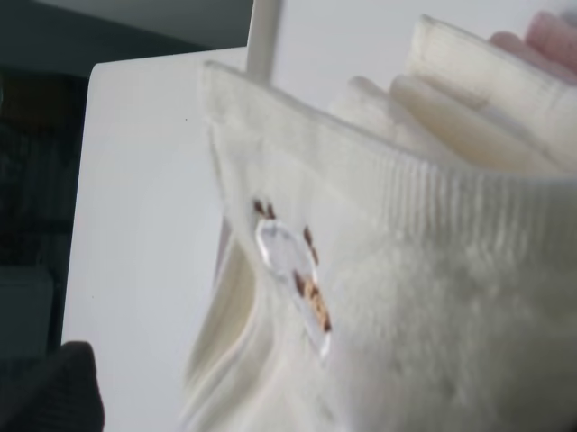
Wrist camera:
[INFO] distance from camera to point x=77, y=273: 59.1 centimetres
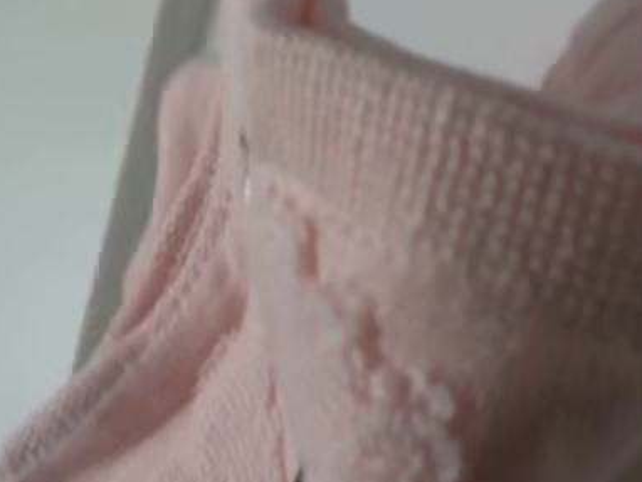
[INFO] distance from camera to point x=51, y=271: 33.3 centimetres
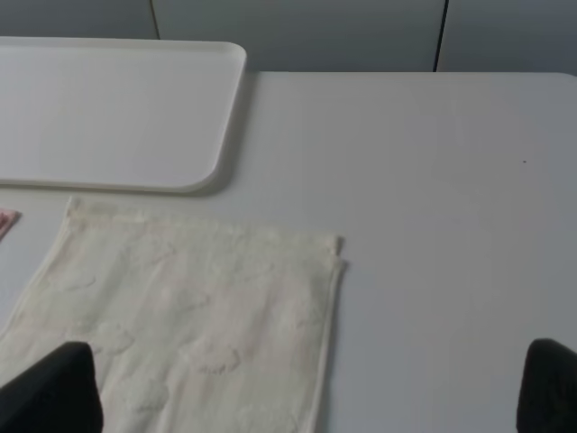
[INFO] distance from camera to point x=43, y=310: 43.8 centimetres
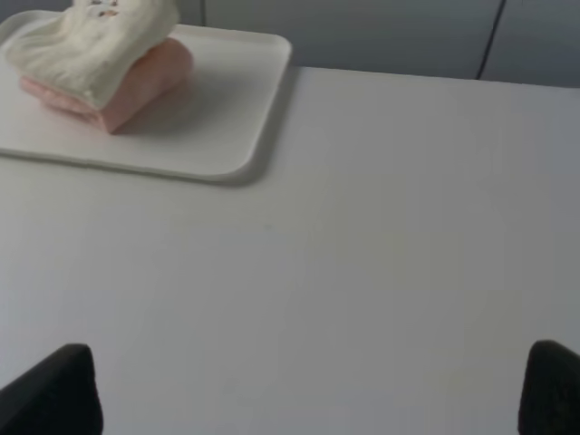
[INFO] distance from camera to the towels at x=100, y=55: 54.0 centimetres
